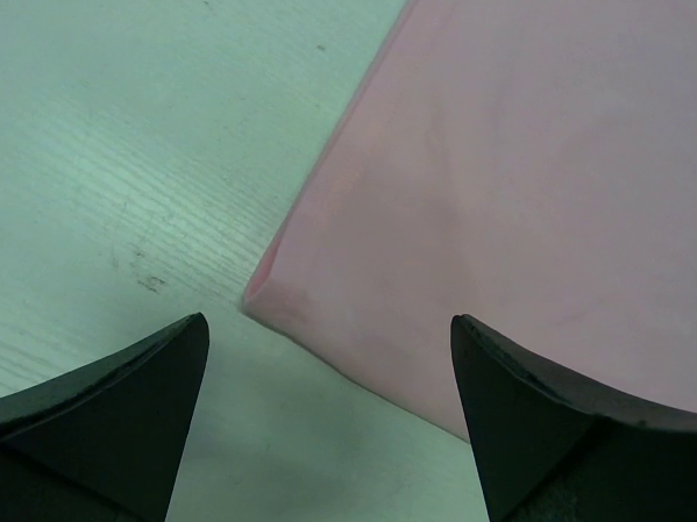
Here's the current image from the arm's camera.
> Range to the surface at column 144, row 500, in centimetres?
The depth is 10.2 centimetres.
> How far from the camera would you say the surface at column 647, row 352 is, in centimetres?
Its depth is about 26.8 centimetres.
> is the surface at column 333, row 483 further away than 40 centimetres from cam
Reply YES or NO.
NO
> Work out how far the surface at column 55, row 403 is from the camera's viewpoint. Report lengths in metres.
0.077 metres, roughly.
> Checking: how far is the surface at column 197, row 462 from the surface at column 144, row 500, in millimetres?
The distance is about 82 millimetres.
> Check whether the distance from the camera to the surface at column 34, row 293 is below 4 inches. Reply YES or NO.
NO
